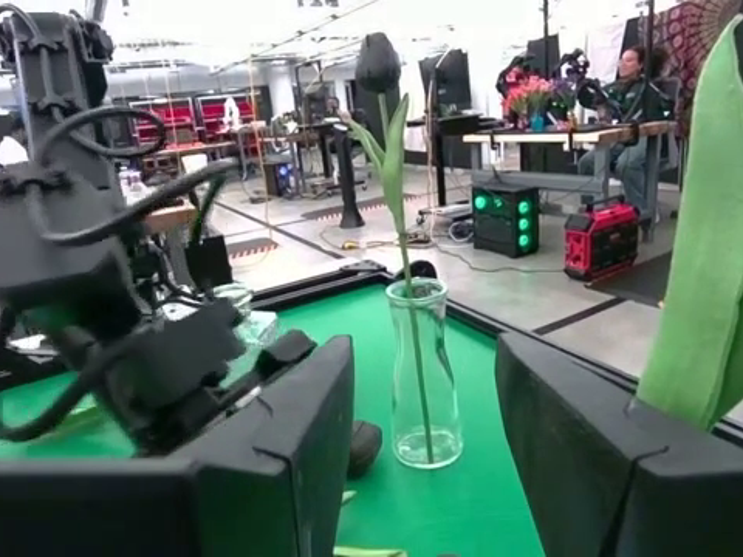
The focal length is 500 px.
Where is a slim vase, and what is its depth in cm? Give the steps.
Location: (427, 441)
Edge pixels: (422, 279), (428, 467)
Size in the image = sqrt((428 - 422)**2 + (467 - 279)**2) = 188 px
Physical size ~ 14.8 cm
Depth = focal length * physical size / size in the image = 500 * 14.8 / 188 = 39.4 cm
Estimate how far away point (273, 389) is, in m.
0.08
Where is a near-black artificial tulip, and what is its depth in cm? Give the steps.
Location: (380, 68)
Edge pixels: (377, 33), (377, 93)
Size in the image = 93 - 33 = 60 px
Physical size ~ 4.4 cm
Depth = focal length * physical size / size in the image = 500 * 4.4 / 60 = 36.7 cm
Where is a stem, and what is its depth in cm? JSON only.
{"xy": [424, 403], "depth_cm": 38.4}
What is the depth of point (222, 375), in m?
0.28
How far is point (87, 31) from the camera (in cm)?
42.4
